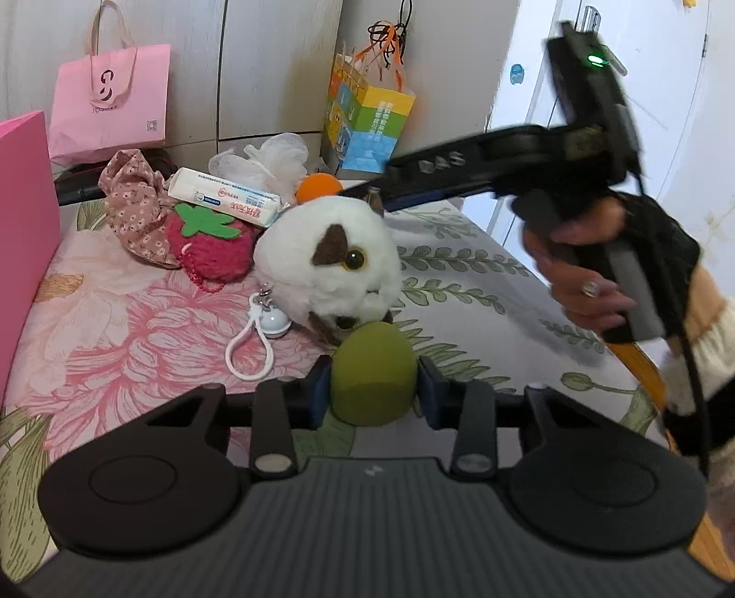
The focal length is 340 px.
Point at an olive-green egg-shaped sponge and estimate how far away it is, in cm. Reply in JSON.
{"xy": [373, 366], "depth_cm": 13.3}
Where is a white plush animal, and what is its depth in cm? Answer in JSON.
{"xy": [327, 258], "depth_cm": 14.7}
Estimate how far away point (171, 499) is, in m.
0.045
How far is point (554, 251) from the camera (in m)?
0.166
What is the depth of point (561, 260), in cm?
16.5
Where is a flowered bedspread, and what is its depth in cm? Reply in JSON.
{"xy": [121, 335], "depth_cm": 15.7}
